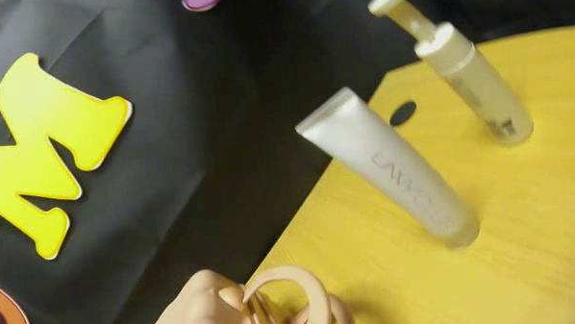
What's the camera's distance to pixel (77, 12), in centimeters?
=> 39.6cm
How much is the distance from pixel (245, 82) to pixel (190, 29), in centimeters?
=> 14.2cm
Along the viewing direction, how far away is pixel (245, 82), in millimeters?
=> 470mm
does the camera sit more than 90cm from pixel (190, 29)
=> nope
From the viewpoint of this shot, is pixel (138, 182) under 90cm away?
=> yep
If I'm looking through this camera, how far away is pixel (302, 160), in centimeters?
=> 50.1cm
